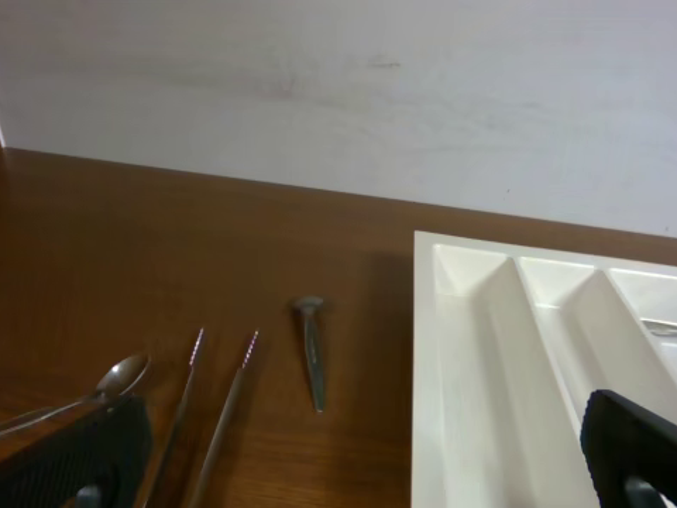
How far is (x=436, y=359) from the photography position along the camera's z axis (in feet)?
0.91

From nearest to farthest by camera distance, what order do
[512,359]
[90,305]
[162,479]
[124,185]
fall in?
[162,479], [512,359], [90,305], [124,185]

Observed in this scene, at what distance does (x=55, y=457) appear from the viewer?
2.81 inches

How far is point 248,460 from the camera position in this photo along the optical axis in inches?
10.52

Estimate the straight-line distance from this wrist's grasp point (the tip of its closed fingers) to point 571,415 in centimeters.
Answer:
21.0

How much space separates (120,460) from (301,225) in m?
0.45

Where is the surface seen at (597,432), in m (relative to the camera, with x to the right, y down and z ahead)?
(0.051, 0.035, 0.087)

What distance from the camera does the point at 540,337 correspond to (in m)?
0.31

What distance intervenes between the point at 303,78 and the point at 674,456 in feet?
1.84

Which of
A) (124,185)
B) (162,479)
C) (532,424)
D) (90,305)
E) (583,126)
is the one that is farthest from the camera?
(124,185)

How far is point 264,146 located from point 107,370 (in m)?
0.37

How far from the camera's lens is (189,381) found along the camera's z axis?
316mm

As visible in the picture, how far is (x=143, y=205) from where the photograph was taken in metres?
0.54

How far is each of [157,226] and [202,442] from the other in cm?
28.7

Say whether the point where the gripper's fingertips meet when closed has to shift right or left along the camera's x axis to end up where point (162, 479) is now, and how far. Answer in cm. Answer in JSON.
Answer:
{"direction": "left", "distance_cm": 10.1}

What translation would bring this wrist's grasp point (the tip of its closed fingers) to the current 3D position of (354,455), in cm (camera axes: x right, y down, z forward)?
(0.4, 8.7, 17.9)

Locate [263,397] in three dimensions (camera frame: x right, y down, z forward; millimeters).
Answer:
(-50, 95, 308)

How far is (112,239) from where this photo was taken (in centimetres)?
47.0

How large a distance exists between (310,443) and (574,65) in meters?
0.50

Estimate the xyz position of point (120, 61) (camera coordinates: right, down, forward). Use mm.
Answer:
(-269, -239, 584)

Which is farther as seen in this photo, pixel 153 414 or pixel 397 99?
pixel 397 99

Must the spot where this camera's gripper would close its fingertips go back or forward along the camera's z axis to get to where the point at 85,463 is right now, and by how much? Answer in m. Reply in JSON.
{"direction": "back", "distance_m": 0.018}

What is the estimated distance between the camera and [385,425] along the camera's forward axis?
0.964ft

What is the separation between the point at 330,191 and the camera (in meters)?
0.62

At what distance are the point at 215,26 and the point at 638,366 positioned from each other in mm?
553

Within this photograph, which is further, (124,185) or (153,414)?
(124,185)
